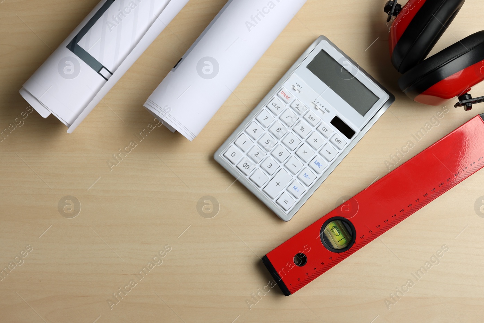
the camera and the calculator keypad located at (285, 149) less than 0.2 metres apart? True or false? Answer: False.
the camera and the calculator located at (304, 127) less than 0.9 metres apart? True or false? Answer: True.
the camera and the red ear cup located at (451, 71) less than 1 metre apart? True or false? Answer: True.
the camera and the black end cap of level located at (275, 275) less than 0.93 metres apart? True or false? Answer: True.
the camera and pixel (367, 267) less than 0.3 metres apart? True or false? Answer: False.
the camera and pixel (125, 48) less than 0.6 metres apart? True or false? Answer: True.
